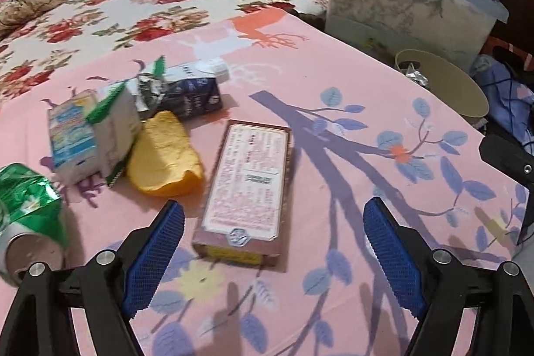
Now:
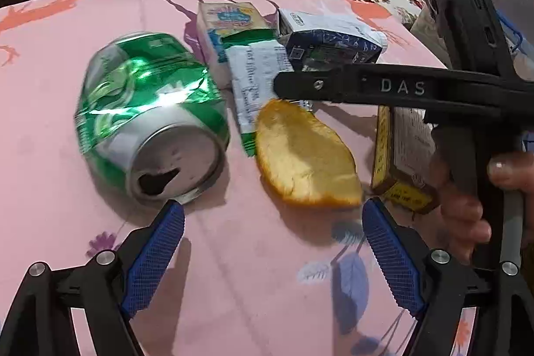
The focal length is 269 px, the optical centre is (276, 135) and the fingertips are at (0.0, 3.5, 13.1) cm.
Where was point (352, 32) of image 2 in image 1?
[177, 76]
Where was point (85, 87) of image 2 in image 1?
out of view
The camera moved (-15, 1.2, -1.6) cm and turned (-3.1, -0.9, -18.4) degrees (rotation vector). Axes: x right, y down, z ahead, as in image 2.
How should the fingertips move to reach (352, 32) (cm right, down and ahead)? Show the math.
Match in image 1: (177, 76)
Lens distortion: too large to triangulate
Depth ≈ 26.0 cm
Right of the camera ≈ 8.0 cm
Down from the camera ≈ -10.9 cm
Offset = (right, down, depth) - fingertips = (8.0, -10.9, 26.0) - (0.0, 3.5, 13.1) = (8.0, -14.4, 12.9) cm
Between the fingers? no
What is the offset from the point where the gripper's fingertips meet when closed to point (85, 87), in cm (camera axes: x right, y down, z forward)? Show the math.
Match in image 1: out of view, so can't triangulate
Depth ≈ 12.7 cm
Right of the camera ≈ -11.2 cm
Down from the camera ≈ -2.8 cm
Offset = (right, down, depth) - fingertips = (-11.2, -2.8, 12.7) - (0.0, 3.5, 13.1) = (-11.2, -6.3, -0.4) cm
Between the fingers? no
